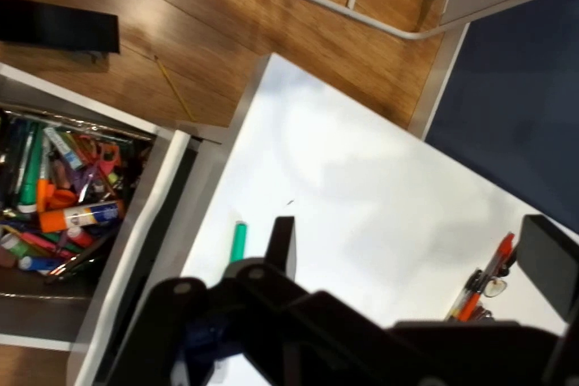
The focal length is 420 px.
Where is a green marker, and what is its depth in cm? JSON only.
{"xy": [239, 232], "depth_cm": 33.2}
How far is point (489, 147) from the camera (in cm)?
106.0
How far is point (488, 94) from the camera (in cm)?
112.0
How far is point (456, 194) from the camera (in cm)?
45.7
